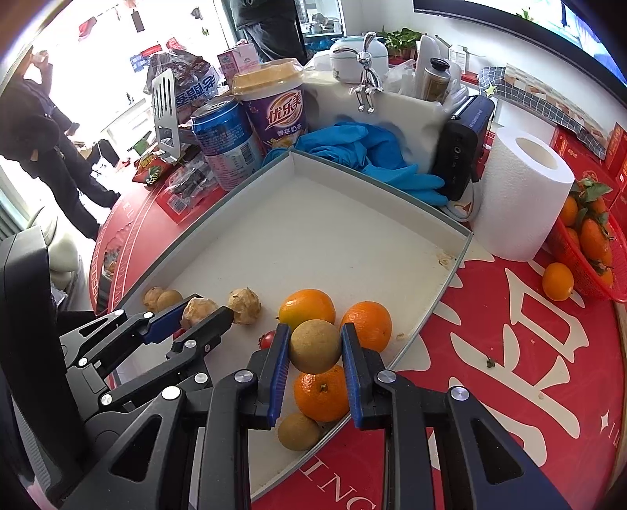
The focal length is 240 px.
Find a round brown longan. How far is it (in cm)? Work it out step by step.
Location: (314, 346)
Edge pixels: (315, 319), (315, 374)
Apparent size = 374 - 319 = 55 px
Physical size: about 2.6 cm
Distance from the camera = focal length * physical size / apparent size = 240 * 2.6 / 55 = 11.3 cm
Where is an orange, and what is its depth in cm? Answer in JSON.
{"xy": [321, 396], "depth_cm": 12.1}
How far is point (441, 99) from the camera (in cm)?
16.1
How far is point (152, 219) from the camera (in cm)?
29.8
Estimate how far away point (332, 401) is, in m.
0.120
